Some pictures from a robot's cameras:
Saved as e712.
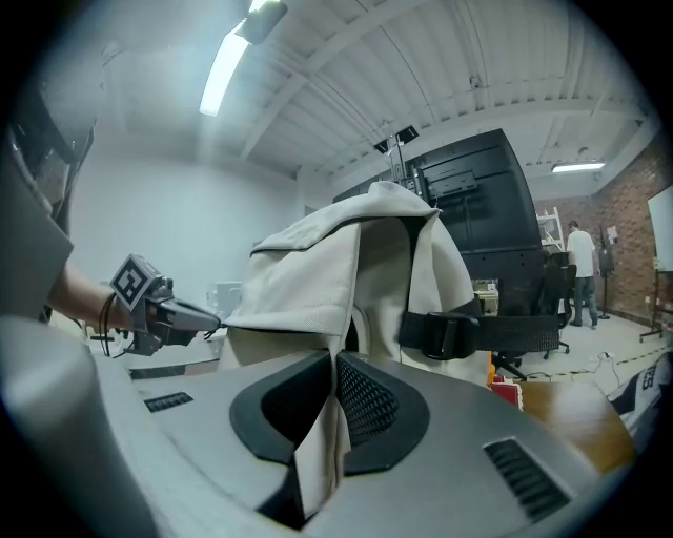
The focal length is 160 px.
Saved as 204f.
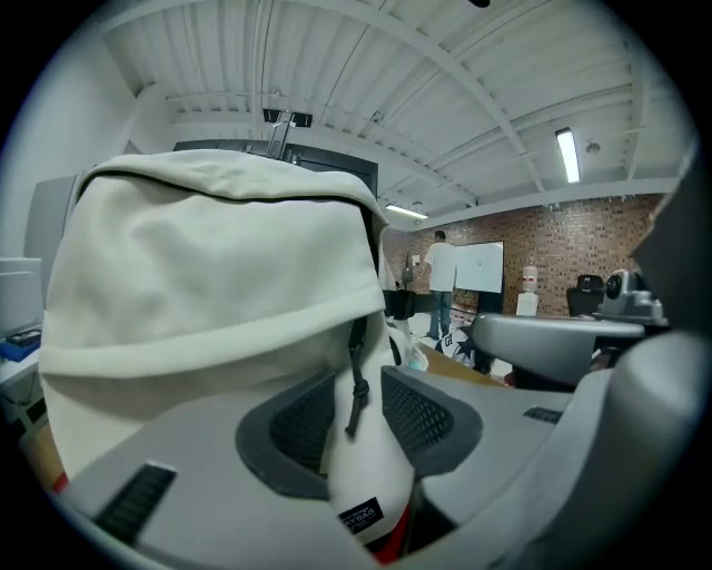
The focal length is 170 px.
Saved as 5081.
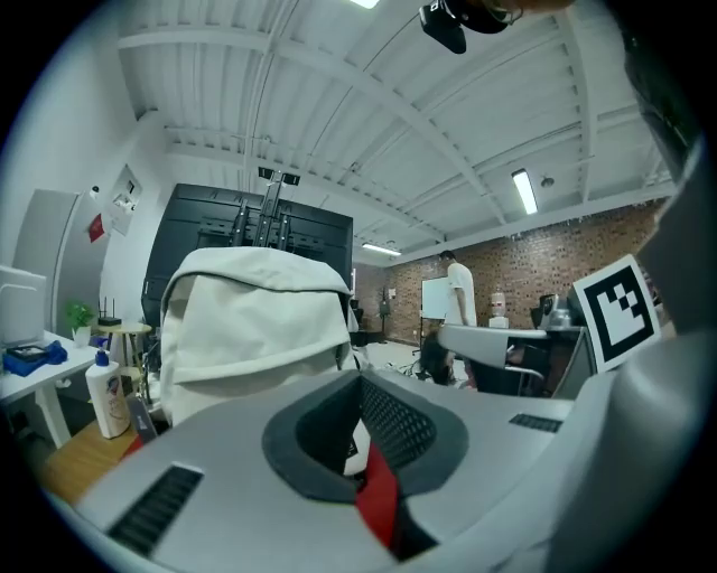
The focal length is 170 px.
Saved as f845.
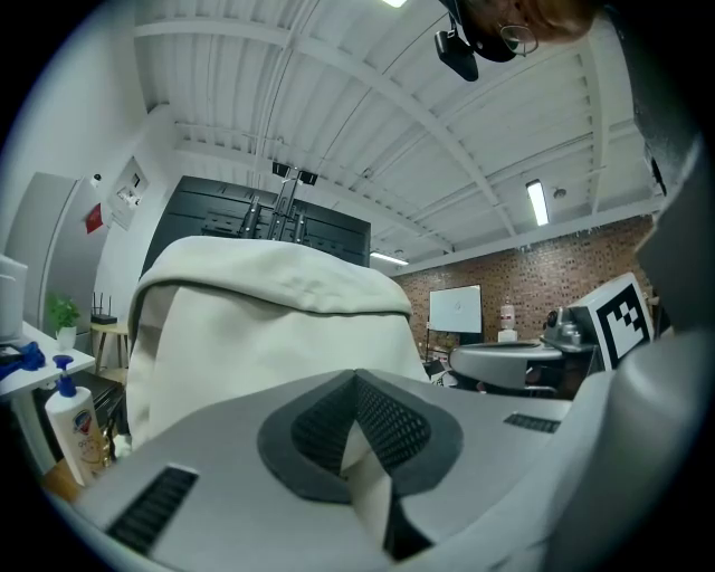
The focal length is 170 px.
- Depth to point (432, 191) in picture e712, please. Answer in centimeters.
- Around 61.1 centimeters
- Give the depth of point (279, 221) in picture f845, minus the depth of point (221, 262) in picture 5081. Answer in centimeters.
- 51.5 centimeters
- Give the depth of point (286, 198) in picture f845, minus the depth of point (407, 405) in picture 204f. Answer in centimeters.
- 68.9 centimeters
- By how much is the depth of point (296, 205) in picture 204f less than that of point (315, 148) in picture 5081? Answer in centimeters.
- 176.5 centimeters
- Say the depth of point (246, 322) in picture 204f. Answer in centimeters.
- Around 7.6 centimeters
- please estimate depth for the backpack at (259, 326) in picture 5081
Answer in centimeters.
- Around 20.7 centimeters
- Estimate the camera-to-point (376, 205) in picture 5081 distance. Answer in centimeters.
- Around 316.1 centimeters
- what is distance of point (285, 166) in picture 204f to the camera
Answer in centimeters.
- Around 14.5 centimeters
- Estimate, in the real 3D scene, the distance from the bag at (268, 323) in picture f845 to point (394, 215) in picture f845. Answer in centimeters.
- Around 351.5 centimeters
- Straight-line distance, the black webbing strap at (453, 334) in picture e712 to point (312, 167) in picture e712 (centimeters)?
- Around 313.6 centimeters
